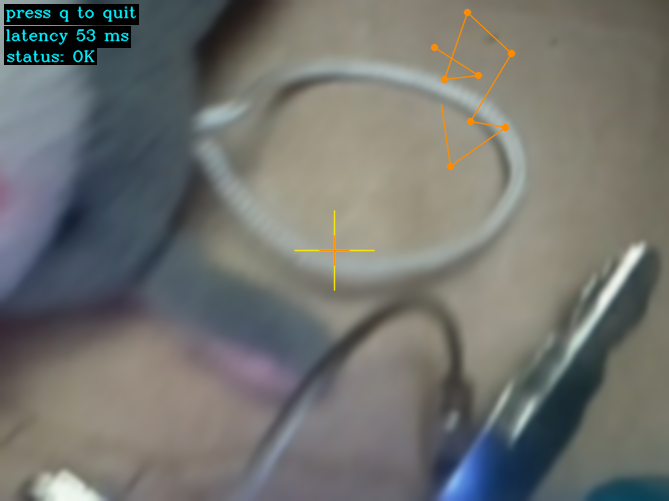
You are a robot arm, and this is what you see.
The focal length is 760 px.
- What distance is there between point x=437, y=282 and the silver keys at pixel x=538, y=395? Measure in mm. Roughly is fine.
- 18mm
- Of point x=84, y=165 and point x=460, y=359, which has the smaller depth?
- point x=84, y=165
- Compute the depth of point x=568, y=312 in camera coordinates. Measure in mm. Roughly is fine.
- 100mm
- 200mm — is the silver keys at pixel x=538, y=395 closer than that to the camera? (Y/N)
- Y
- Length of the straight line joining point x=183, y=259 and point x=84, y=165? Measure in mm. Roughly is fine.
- 20mm
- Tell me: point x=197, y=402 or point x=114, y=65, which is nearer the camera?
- point x=114, y=65
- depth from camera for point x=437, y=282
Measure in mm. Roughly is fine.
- 98mm
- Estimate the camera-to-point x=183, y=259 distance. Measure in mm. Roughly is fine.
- 82mm
